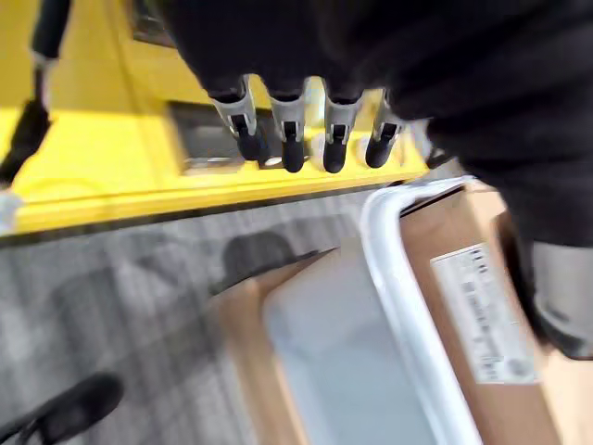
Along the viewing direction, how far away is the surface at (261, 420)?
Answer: 59 centimeters
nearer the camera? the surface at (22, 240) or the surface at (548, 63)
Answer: The surface at (548, 63)
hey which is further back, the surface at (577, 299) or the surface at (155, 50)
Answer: The surface at (155, 50)
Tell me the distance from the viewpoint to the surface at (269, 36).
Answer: 6 centimeters
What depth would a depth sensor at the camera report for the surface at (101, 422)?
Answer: 49 centimeters
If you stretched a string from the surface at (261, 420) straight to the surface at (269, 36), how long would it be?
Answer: 67 centimeters
